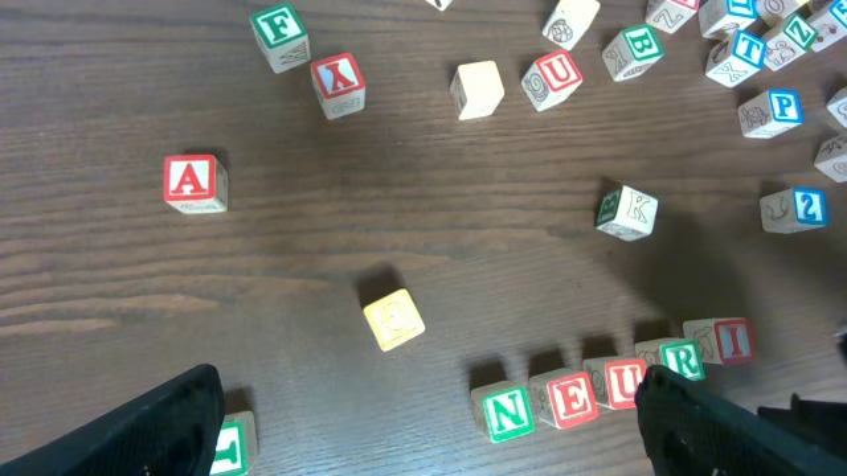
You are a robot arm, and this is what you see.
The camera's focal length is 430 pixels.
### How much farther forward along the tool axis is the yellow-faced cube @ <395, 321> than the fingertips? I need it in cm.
14.8 centimetres

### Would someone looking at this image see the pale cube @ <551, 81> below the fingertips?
no

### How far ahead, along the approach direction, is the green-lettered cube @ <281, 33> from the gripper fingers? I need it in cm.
25.8 centimetres

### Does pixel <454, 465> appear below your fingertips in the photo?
yes

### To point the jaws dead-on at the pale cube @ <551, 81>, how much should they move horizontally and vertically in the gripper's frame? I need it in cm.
9.5 centimetres to the right, then 3.6 centimetres up

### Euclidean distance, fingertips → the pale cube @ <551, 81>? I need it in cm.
29.2 centimetres

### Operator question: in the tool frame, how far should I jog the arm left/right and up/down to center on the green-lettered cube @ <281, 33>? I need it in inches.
4.0 inches to the left, then 2.7 inches up

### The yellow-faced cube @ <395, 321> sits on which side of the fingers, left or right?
left

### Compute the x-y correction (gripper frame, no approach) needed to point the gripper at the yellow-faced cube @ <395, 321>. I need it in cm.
1.9 centimetres to the left, then 9.4 centimetres down

